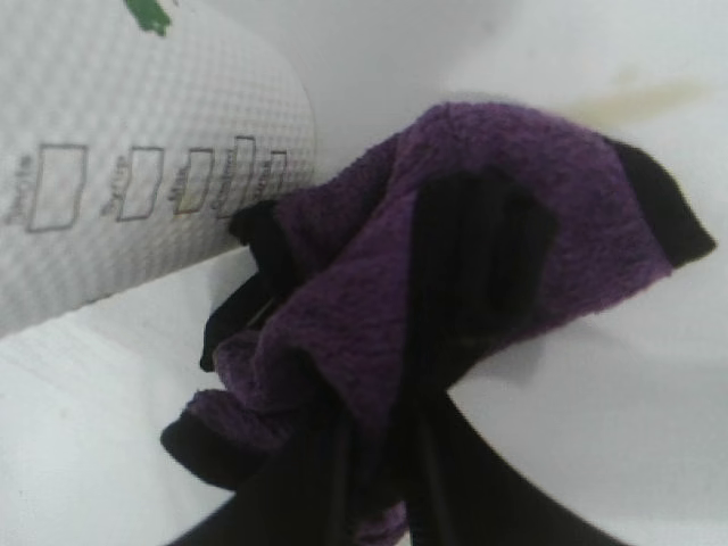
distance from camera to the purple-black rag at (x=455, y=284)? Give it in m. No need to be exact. 0.11 m.
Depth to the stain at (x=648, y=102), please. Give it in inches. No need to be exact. 4 in.
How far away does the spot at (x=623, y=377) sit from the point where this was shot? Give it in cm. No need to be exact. 12 cm.
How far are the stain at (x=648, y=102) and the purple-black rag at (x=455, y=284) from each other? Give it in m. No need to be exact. 0.05 m.
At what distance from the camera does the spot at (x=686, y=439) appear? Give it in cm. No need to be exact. 11 cm.
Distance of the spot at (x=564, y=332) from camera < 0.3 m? Yes.
